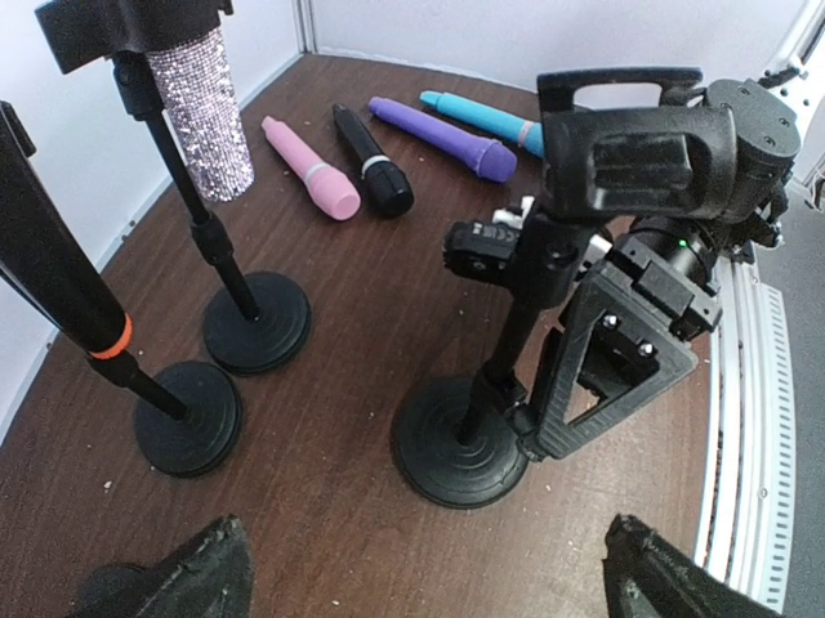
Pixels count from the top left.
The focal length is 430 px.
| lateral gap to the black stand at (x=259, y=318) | 15.7 centimeters to the left |
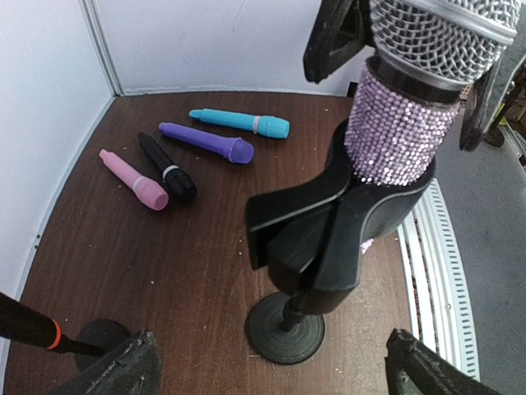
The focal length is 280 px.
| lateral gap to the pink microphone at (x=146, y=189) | 22.3 centimeters to the left |
